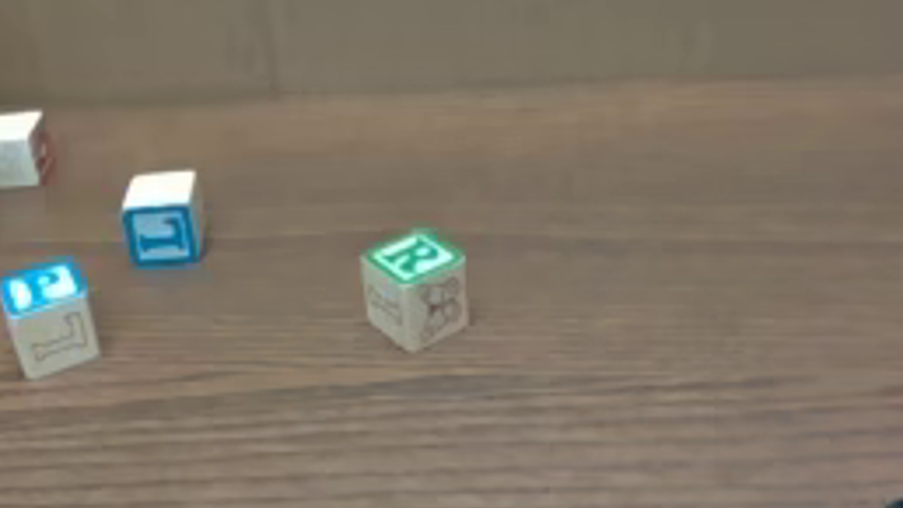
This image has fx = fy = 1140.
Tell me how wide the green-faced cube at (x=414, y=268) is. Report lengths in centimetres. Reply in plain English.
Answer: The physical width of the green-faced cube at (x=414, y=268) comes out to 4.2 cm.
